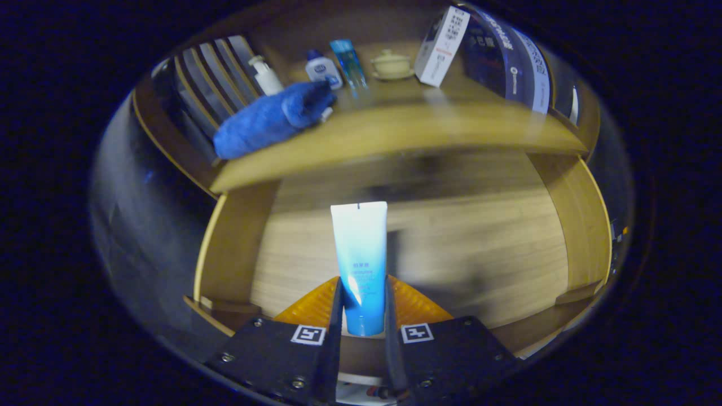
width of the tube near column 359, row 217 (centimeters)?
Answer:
about 3.3 cm
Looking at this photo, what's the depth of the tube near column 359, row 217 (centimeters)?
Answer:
about 12.1 cm
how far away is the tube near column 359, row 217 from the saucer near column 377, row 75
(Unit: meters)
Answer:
about 0.332 m
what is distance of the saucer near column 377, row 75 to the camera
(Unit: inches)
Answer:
about 10.2 in
